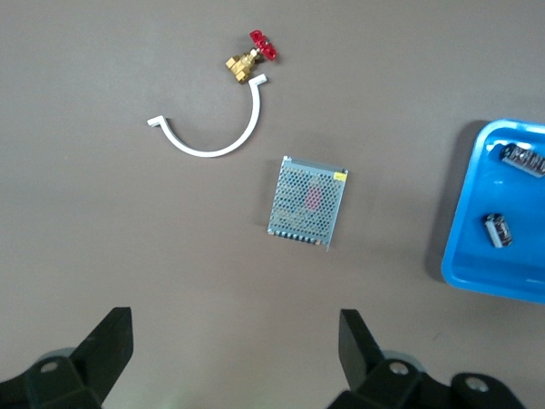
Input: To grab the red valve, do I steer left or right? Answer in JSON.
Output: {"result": "right"}
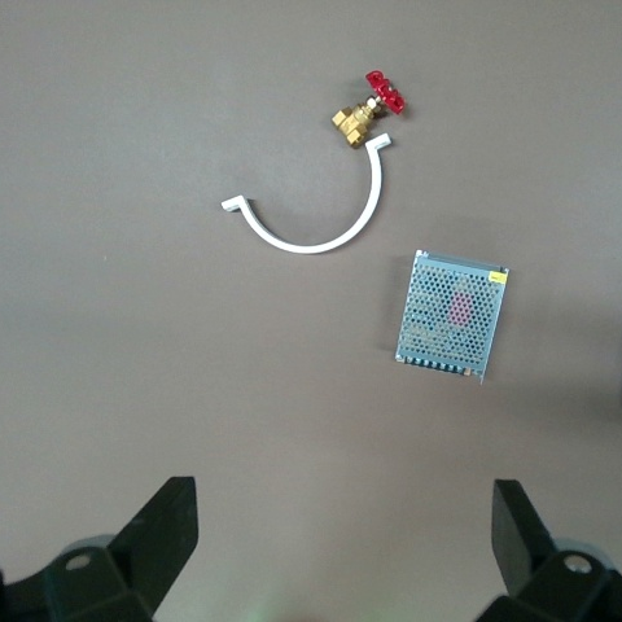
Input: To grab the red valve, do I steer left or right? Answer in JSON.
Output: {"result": "right"}
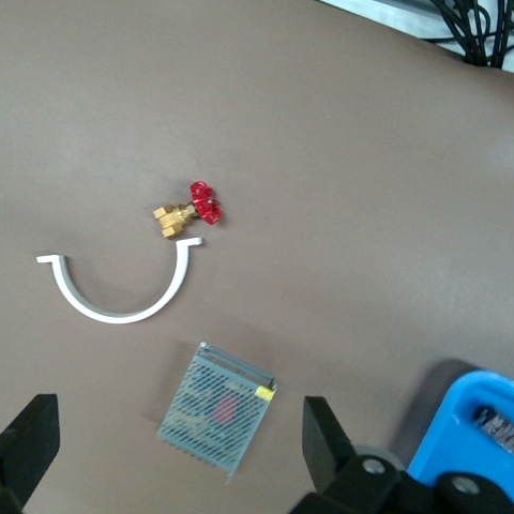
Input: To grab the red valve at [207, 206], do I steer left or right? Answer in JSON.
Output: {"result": "right"}
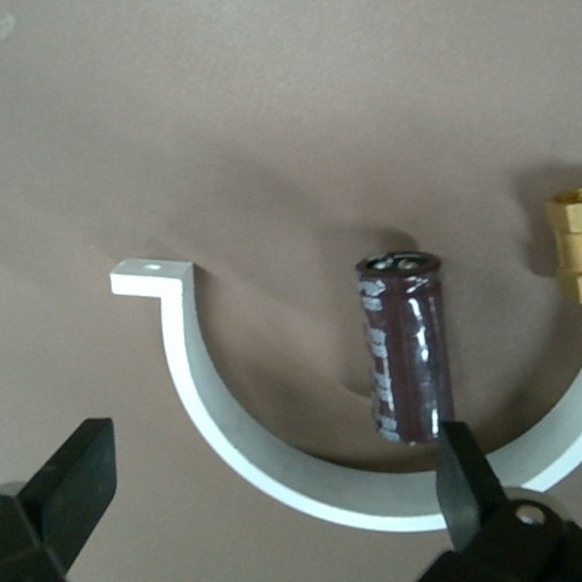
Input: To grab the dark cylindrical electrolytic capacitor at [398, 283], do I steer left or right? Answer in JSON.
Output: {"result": "right"}
